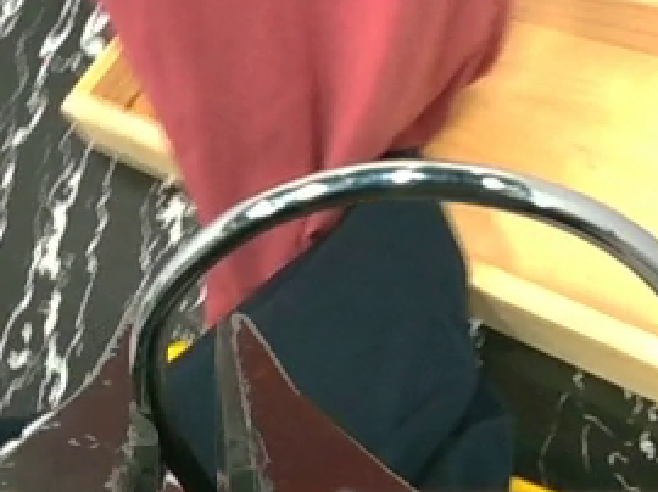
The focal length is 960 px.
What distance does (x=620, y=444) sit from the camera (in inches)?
21.60

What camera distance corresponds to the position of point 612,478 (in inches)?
21.28

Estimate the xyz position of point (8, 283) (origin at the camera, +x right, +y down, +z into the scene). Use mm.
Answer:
(-244, 29, 706)

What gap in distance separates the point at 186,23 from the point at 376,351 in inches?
7.67

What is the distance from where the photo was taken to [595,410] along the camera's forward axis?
561 mm

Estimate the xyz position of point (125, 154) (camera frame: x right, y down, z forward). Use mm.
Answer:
(-156, -70, 717)

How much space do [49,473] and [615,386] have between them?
51.8 centimetres

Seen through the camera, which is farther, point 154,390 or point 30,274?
point 30,274

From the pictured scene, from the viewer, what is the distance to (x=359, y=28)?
49.5cm

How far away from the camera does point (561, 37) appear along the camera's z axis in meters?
0.684

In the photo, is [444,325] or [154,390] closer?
[154,390]

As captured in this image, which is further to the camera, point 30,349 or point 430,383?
point 30,349

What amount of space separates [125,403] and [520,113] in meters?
0.587

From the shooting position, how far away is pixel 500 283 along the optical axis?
0.553 meters

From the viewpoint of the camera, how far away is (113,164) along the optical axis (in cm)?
73.7

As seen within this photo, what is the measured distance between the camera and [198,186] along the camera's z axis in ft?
1.700

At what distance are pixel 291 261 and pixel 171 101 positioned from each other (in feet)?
0.406
